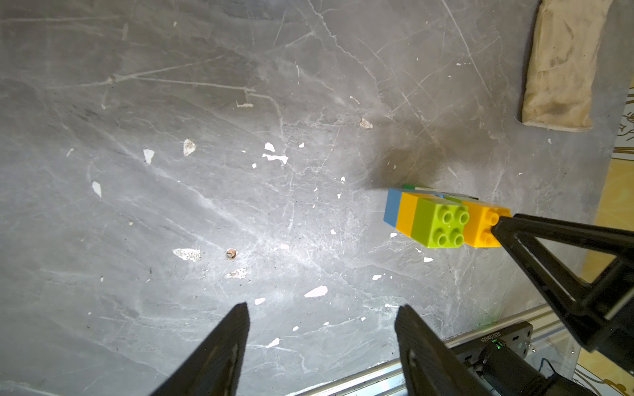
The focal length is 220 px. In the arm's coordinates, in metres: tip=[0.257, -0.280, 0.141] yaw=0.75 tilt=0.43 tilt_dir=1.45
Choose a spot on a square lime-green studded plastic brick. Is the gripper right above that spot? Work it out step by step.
Square lime-green studded plastic brick: at (441, 217)
Where the gripper would land: (274, 221)
Gap right in the image ≈ 0.117 m
Gap up in the image ≈ 0.017 m
Image right, in the arm's axes = (cos(yaw), sin(yaw)) = (cos(0.75), sin(0.75)) = (0.732, 0.682)
Image up, in the arm's axes = (-sin(yaw), cos(yaw)) = (-0.682, 0.732)
Move = gap right × image right + gap up × image up = 0.117 × (0.732, 0.682) + 0.017 × (-0.682, 0.732) = (0.074, 0.092) m
Target = tip + move = (0.257, -0.280) + (0.074, 0.092) = (0.331, -0.188) m
Length of the move = √(0.074² + 0.092²) = 0.118 m
Lined up (within 0.02 m)? 0.118 ≥ 0.02, so no
